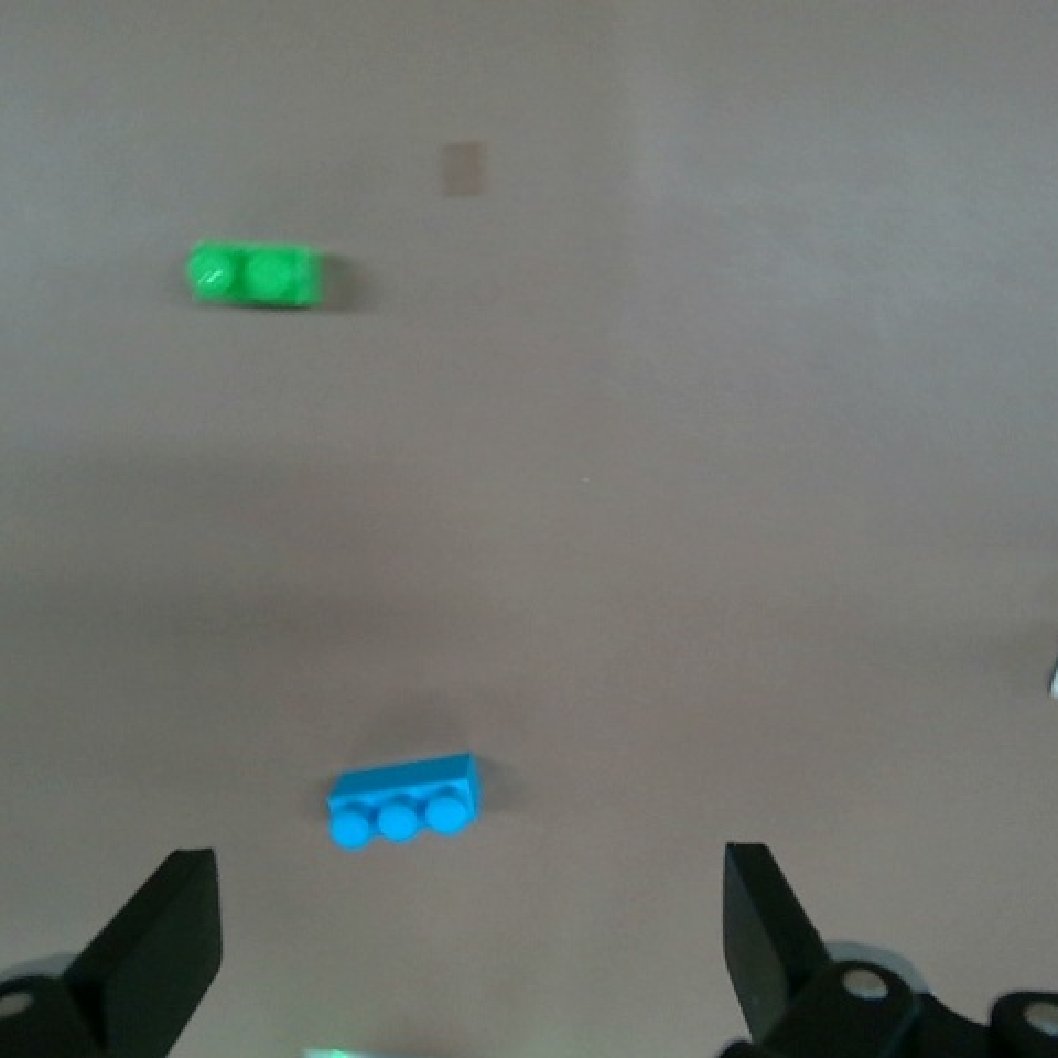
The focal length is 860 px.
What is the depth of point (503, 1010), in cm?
64.8
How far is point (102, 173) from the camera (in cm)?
50.7
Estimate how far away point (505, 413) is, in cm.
54.1
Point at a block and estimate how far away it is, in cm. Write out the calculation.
Pixel: (393, 803)
Edge pixels: (330, 814), (478, 791)
Size in pixels = √((478 - 330)² + (814 - 791)²) = 150 px
Real size ≈ 9.7 cm
Distance from the camera = focal length × real size / size in pixels = 860 × 9.7 / 150 = 55.6 cm
